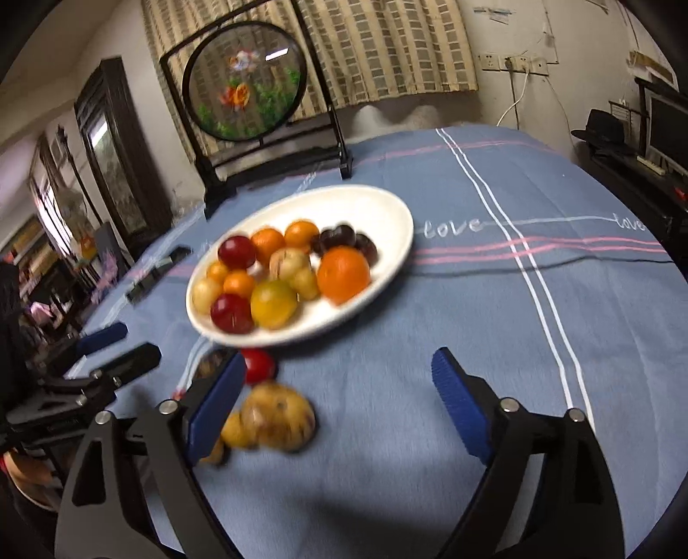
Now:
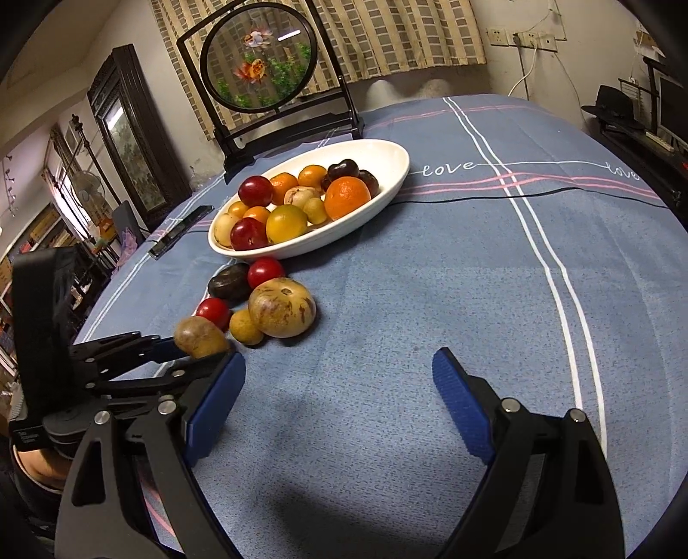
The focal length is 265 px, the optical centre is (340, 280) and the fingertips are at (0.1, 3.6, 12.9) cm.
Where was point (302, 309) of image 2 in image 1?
[302, 430]
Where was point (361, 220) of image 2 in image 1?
[360, 307]
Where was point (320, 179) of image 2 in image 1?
[310, 238]
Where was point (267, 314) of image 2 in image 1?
[264, 435]
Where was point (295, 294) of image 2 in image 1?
[292, 410]
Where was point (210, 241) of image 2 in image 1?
[188, 310]
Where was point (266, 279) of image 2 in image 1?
[256, 380]
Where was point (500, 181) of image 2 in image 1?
[511, 248]
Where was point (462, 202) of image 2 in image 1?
[471, 278]
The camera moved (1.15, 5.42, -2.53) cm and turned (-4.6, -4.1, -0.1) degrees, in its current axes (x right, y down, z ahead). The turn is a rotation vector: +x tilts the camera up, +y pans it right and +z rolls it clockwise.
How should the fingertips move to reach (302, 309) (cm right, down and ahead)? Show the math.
Same point in image 1: (302, 430)
Lens distortion: too large to triangulate
Estimated depth ≈ 16.3 cm
Right of the camera = (x − centre x) × depth ÷ focal length = (302 − 340) × 16.3 ÷ 265 = -2.3 cm
Down from the camera = (y − centre y) × depth ÷ focal length = (309 − 280) × 16.3 ÷ 265 = 1.8 cm
Offset = (right, down, depth) − fingertips = (-2.3, 1.8, 16.3) − (0.1, 3.6, 12.9) = (-2.4, -1.8, 3.4) cm
Between the fingers? no
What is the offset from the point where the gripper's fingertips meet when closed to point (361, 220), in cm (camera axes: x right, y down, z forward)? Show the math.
Same point in image 1: (360, 307)
Lens distortion: small
With the camera's turn undone = (360, 307) rotated by (4.6, 4.1, 0.1) degrees = (379, 286)
Parallax in y = 286 − 220 = 66 px
Pixels from centre = 286 − 280 = 6 px
Depth = (focal length × move down − pixels from centre × move ahead) ÷ parallax = (265 × 5.42 − 6 × (-2.53)) ÷ 66 = (1436.3 − (-15.18)) ÷ 66 = 1451.48 ÷ 66 = 22.0 cm
Right of the camera = (x − centre x) × depth ÷ focal length = (361 − 340) × 22.0 ÷ 265 = 1.7 cm
Down from the camera = (y − centre y) × depth ÷ focal length = (220 − 280) × 22.0 ÷ 265 = -5.0 cm
Offset = (right, down, depth) − fingertips = (1.7, -5.0, 22.0) − (0.1, 3.6, 12.9) = (1.6, -8.6, 9.1) cm
Between the fingers? no
